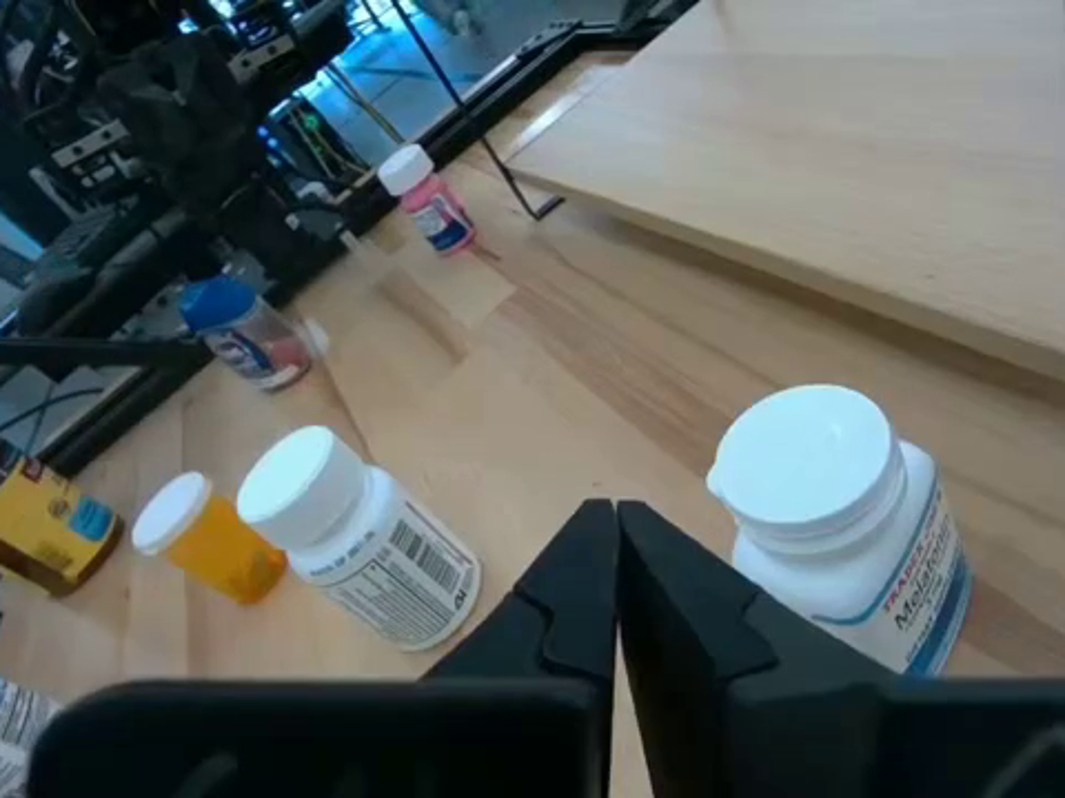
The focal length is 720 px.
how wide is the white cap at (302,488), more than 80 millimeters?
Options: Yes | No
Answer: No
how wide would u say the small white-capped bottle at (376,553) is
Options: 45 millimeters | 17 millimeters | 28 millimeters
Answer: 45 millimeters
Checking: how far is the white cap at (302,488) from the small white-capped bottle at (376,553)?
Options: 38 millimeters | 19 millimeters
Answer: 38 millimeters
